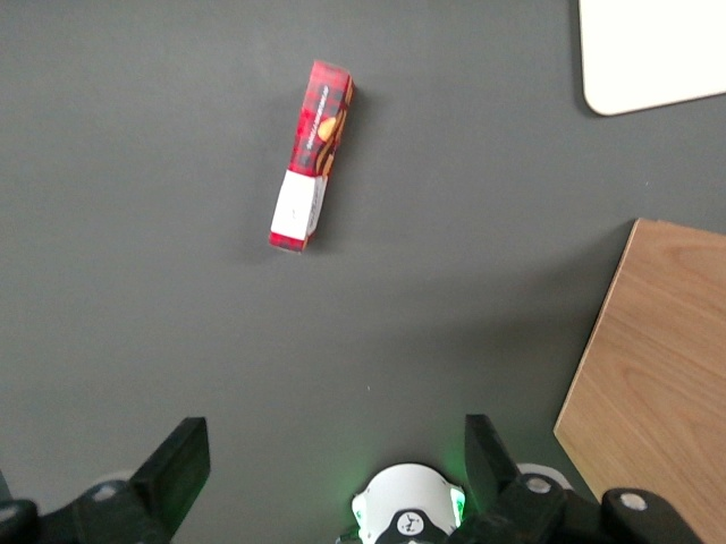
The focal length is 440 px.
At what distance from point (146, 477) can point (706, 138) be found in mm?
725

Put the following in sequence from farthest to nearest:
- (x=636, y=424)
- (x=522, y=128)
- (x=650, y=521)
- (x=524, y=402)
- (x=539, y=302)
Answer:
(x=524, y=402) > (x=539, y=302) > (x=522, y=128) > (x=636, y=424) > (x=650, y=521)

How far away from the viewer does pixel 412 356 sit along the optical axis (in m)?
0.667

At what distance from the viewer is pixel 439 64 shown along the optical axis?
556 mm

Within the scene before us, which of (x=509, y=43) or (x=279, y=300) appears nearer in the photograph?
(x=509, y=43)

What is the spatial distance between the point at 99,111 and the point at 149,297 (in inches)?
10.22

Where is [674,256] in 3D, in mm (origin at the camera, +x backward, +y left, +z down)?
(-519, -366, -25)

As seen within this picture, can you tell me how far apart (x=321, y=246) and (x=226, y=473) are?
42.2 centimetres

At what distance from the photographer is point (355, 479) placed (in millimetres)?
731

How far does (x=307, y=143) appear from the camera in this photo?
492 mm

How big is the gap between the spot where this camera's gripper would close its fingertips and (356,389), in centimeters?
53.4

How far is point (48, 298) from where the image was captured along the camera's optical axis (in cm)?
64.7

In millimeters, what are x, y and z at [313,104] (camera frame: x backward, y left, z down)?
(-484, 58, -191)

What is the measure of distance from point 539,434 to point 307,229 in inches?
19.63

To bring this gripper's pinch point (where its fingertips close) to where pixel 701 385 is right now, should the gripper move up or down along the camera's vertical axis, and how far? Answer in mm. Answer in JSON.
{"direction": "down", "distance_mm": 57}

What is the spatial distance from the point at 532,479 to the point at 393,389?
0.593 m

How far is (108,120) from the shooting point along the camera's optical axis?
0.578m

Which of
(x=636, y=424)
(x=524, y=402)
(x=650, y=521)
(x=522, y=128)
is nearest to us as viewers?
(x=650, y=521)

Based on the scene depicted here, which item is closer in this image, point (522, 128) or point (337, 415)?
point (522, 128)

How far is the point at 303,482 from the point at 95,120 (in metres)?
0.625

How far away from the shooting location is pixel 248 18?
543 millimetres

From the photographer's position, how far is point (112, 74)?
0.562 meters

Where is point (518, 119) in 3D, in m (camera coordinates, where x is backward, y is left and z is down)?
(-0.573, -0.200, -0.207)

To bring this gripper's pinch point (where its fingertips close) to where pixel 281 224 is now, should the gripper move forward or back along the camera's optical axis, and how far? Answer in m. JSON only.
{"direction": "forward", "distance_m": 0.348}

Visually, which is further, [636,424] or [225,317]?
[225,317]

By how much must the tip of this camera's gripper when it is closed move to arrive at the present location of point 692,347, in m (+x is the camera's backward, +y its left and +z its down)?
(-0.300, -0.358, 0.021)

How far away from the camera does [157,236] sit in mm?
620
